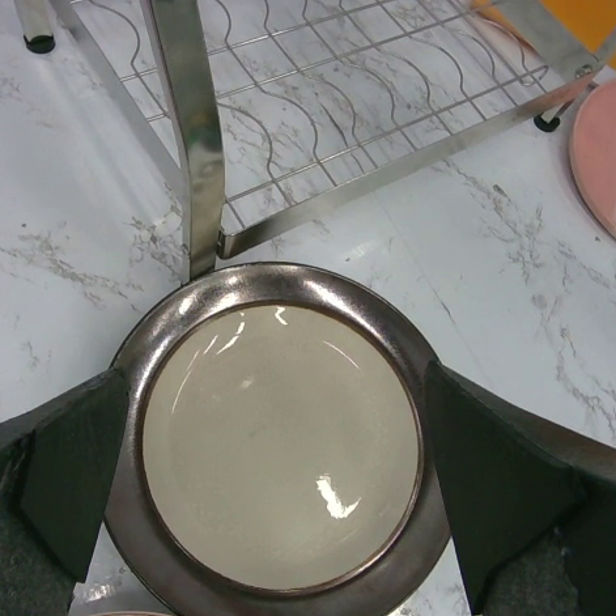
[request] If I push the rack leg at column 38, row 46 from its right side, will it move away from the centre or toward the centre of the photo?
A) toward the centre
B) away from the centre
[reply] B
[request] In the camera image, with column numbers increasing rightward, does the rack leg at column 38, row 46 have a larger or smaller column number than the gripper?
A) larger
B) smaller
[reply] B
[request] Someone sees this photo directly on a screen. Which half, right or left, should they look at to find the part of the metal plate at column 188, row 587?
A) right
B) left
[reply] B
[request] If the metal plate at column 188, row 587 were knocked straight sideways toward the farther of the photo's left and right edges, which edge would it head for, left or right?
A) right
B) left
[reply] A
